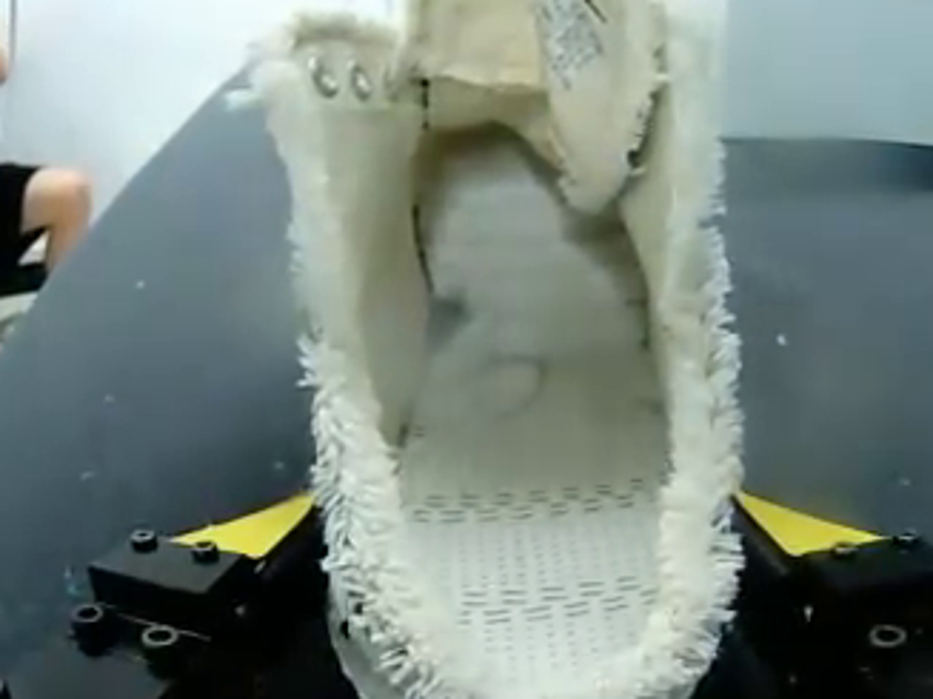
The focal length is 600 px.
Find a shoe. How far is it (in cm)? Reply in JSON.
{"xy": [580, 315], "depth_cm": 17.7}
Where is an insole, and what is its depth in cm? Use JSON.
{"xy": [534, 443], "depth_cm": 13.8}
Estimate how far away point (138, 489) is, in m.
0.127
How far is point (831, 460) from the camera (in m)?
0.144
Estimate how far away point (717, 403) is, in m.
0.094
